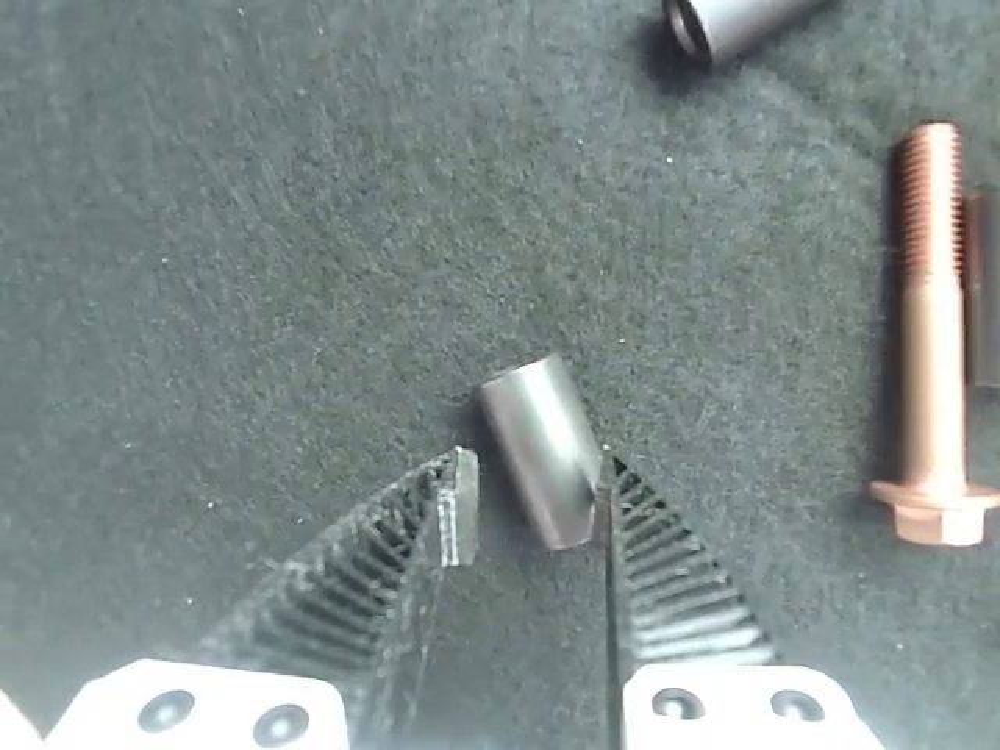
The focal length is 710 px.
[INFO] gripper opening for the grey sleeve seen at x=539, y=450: 0.02m.
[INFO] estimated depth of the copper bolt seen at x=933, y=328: 0.15m.
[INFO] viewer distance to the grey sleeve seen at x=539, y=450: 0.14m.
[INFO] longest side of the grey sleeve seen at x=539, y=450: 0.04m.
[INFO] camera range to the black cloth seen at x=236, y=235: 0.17m.
